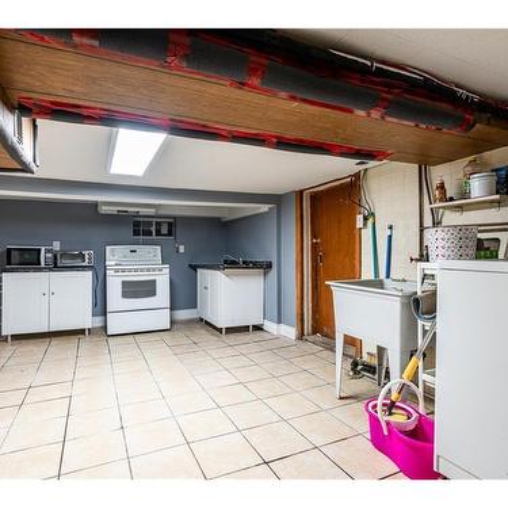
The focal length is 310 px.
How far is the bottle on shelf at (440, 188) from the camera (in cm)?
231.6
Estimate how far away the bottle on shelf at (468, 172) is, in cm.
217.4
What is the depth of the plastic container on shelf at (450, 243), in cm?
183.5
